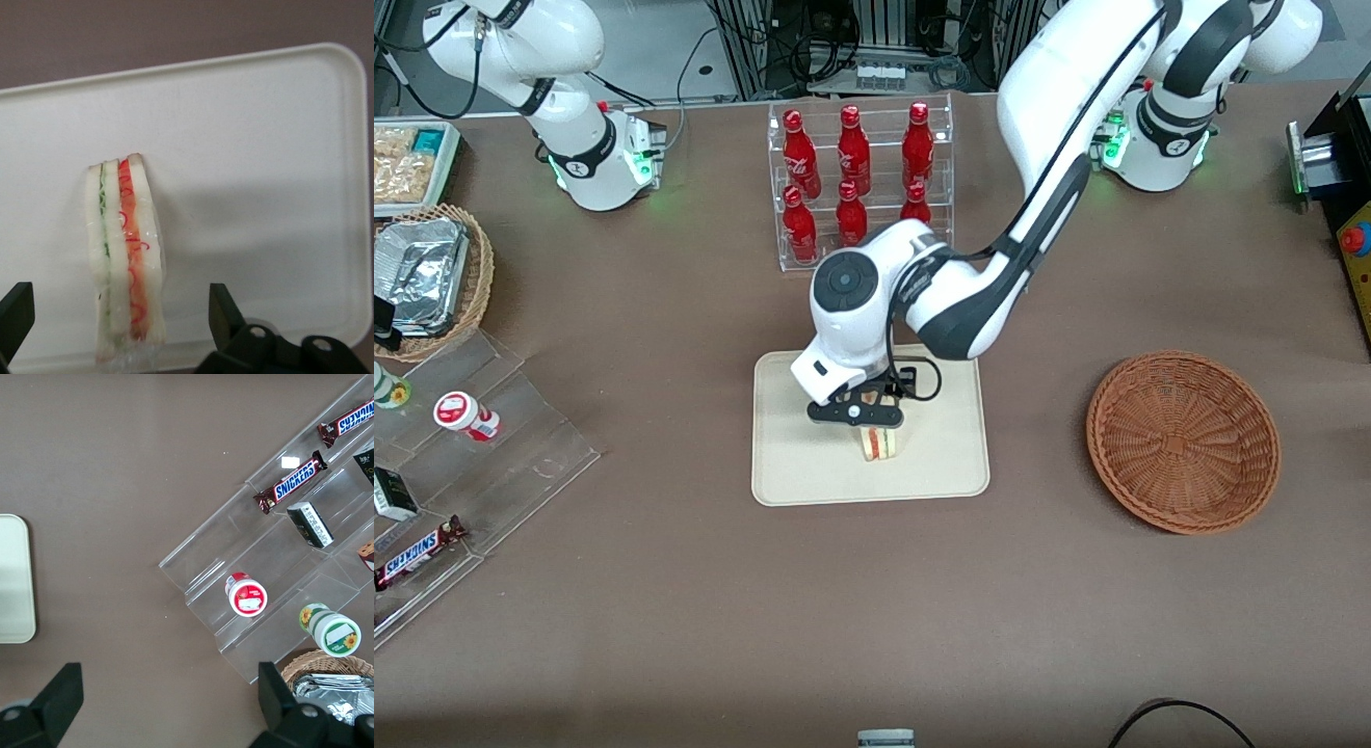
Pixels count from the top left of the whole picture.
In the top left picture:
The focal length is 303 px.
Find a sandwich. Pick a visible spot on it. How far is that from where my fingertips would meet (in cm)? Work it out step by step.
Where the fingertips would meet: pixel (123, 287), depth ≈ 16.3 cm
Sandwich: pixel (126, 261), depth ≈ 20.0 cm
Ahead = object depth - fingertip depth = 20.0 - 16.3 = 3.7 cm
Right of the fingertips ≈ -0.1 cm
Down from the fingertips ≈ -0.6 cm
Total distance = √(ahead² + right² + down²) = √(3.7² + (-0.1)² + (-0.6)²) = 3.7 cm
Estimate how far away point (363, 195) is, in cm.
25.5
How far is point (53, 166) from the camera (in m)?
0.258
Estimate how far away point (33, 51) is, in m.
0.247
